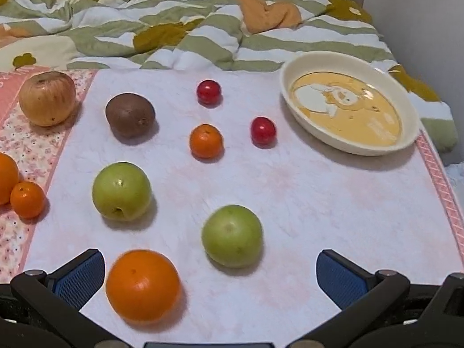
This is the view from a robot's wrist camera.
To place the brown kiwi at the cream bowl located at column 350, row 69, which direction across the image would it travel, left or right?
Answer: right
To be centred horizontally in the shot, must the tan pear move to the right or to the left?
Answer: right
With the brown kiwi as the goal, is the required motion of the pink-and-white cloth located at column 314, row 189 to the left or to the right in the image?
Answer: left
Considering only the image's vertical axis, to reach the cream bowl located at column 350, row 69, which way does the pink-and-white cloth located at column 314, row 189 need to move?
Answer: up
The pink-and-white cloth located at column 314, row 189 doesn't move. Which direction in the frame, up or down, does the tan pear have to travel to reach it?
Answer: down
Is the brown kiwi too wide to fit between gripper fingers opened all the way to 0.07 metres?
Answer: Nope.
